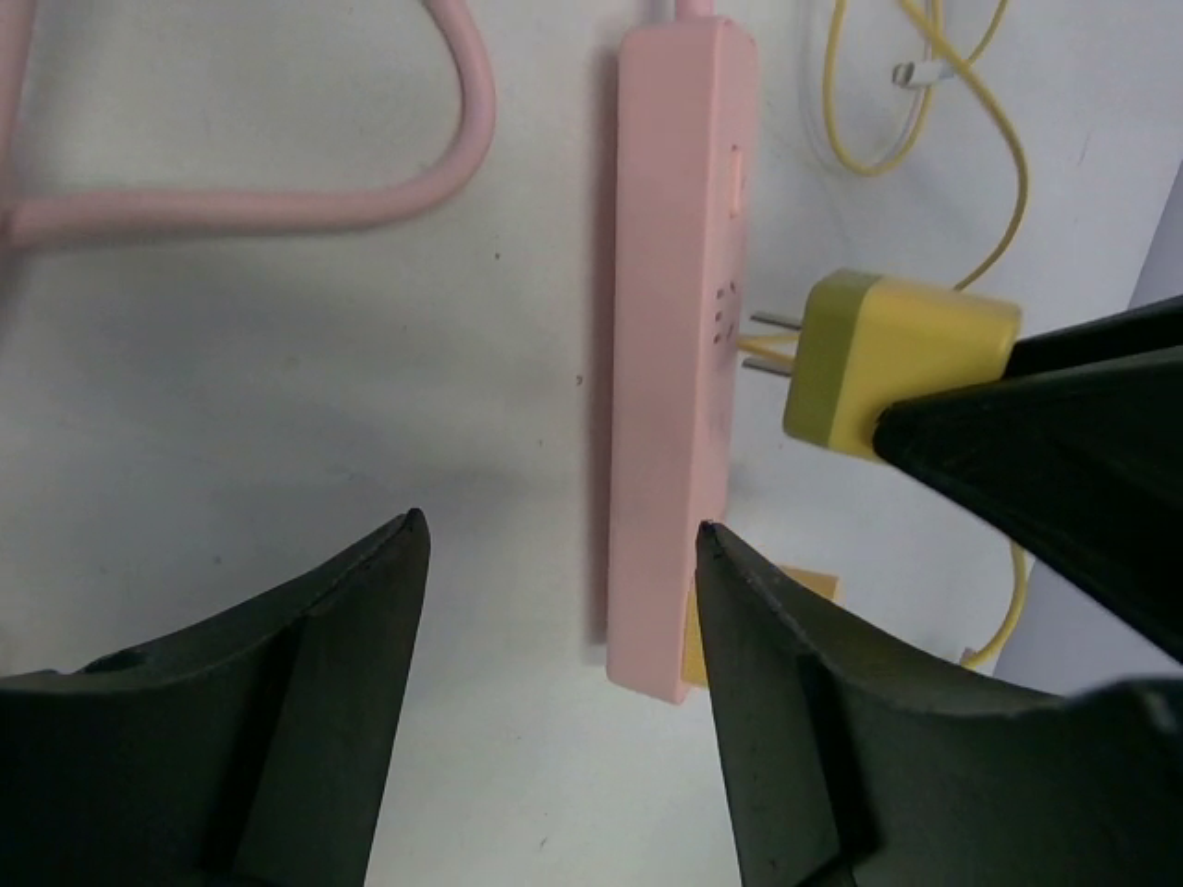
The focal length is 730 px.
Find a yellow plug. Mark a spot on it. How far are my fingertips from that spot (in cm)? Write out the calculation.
Where the fingertips would meet: at (559, 534), depth ≈ 14.9 cm
Yellow plug: at (884, 340), depth ≈ 16.3 cm
Forward = object depth - fingertip depth = 16.3 - 14.9 = 1.4 cm
Right of the fingertips ≈ 7.3 cm
Down from the fingertips ≈ -4.2 cm
Straight-line distance = sqrt(forward^2 + right^2 + down^2) = sqrt(1.4^2 + 7.3^2 + (-4.2)^2) = 8.5 cm
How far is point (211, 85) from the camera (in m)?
0.137
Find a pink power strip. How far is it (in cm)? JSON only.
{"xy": [688, 72], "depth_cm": 17.4}
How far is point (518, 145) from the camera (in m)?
0.185
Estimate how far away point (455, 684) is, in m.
0.221
